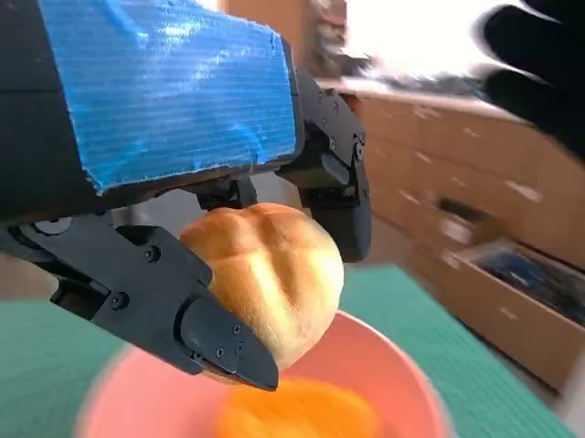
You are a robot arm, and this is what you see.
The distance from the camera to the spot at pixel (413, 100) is 203 centimeters.
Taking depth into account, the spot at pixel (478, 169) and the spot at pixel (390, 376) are 174 centimeters apart.
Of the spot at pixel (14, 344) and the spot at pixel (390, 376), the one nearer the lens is the spot at pixel (390, 376).
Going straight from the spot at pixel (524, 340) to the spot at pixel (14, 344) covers 148 centimeters.
